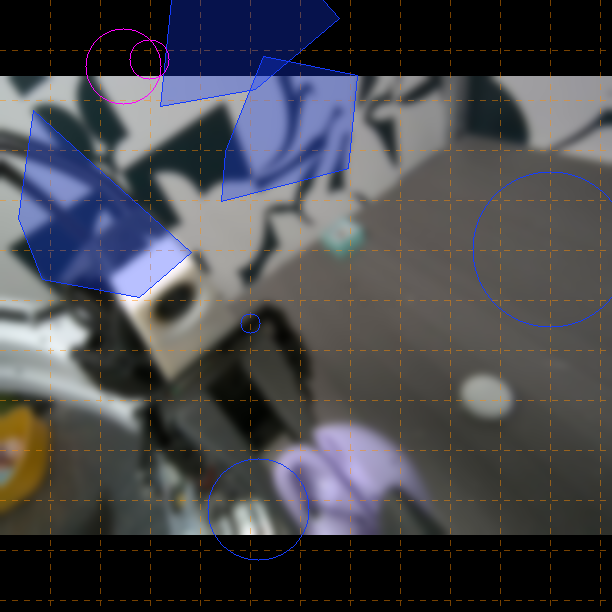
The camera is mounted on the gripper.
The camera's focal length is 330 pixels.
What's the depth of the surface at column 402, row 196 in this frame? 0.72 metres
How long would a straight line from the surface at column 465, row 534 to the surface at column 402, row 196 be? 0.56 metres
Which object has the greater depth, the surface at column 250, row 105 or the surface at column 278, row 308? the surface at column 250, row 105
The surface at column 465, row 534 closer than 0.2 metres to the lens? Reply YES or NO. NO
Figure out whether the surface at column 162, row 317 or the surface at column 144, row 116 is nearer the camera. the surface at column 162, row 317
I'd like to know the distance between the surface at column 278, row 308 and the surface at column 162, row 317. 0.08 metres
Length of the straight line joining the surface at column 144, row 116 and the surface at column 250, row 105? 0.18 metres
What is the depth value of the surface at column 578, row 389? 0.41 metres
